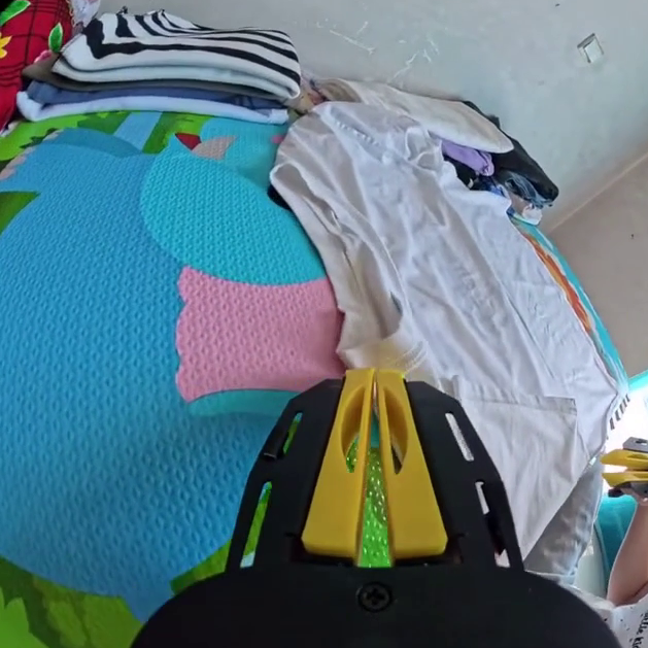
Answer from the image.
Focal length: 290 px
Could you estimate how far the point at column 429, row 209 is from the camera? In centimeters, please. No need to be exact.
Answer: Somewhere near 42 centimeters.
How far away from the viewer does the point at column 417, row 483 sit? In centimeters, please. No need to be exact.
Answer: 7 centimeters from the camera.
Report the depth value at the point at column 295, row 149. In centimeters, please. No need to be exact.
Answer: About 35 centimeters from the camera.
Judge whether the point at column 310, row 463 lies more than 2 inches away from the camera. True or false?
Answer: True
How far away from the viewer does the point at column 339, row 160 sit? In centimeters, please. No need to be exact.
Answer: Somewhere near 37 centimeters.
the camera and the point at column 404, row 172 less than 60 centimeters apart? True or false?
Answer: True
